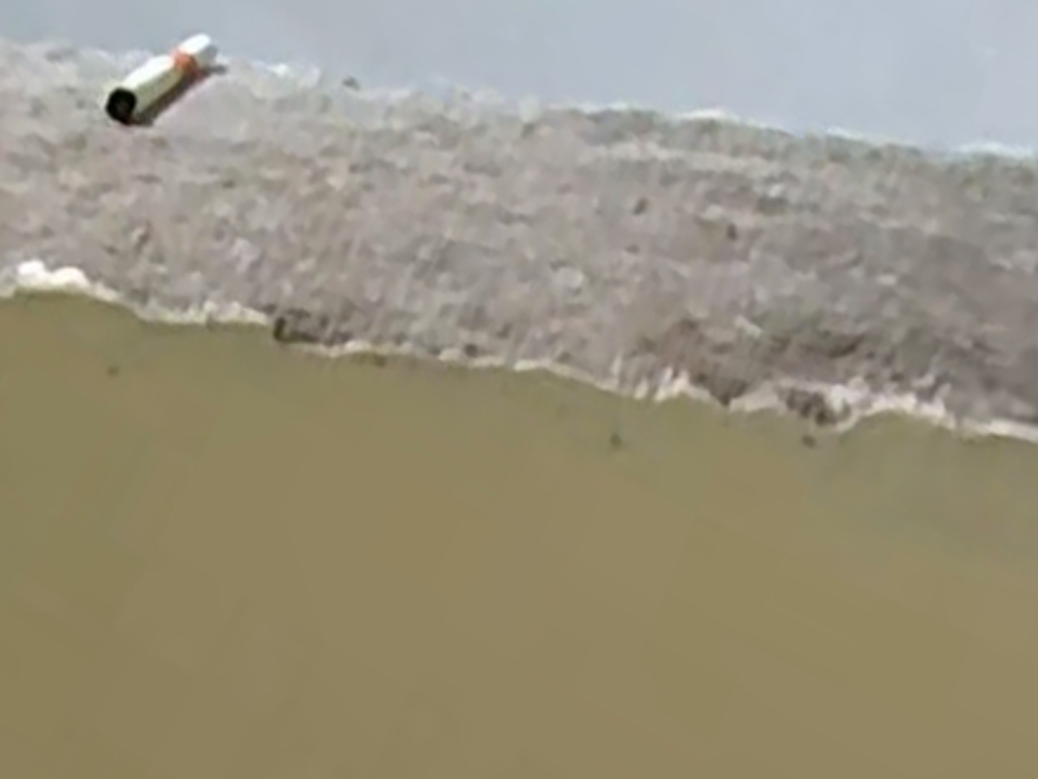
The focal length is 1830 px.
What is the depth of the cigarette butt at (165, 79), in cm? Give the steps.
Endpoints: (109, 117), (215, 44)
True span ≈ 3.2 cm
Span in pixels = √((215 − 109)² + (117 − 44)²) = 129 px
Distance = focal length × true span ÷ span in pixels = 1830 × 3.2 ÷ 129 = 45.4 cm
